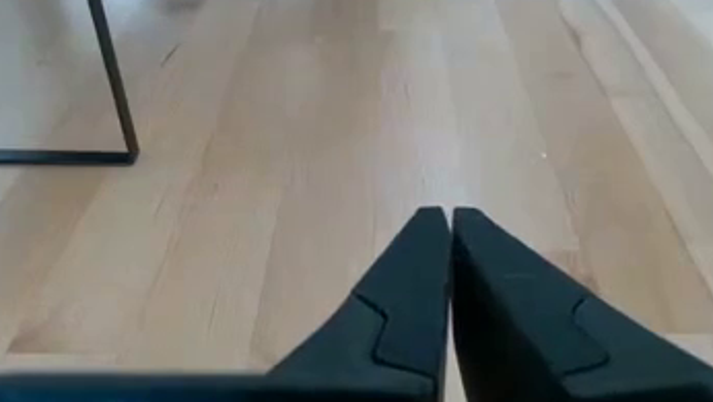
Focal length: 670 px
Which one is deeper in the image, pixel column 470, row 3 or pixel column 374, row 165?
Measured from the camera, the farther of pixel column 374, row 165 and pixel column 470, row 3 is pixel column 470, row 3.
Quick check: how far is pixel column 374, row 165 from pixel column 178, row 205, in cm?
The distance separating pixel column 374, row 165 and pixel column 178, row 205 is roughly 10.1cm.
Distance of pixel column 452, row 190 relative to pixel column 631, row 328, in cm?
The actual distance between pixel column 631, row 328 and pixel column 452, row 190 is close to 26.5cm.
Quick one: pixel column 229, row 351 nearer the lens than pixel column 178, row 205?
Yep
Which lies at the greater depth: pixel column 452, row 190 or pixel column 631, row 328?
Of pixel column 452, row 190 and pixel column 631, row 328, the camera is farther from pixel column 452, row 190.
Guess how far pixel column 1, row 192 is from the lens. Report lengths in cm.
Pixel column 1, row 192 appears at a camera distance of 34.9cm.
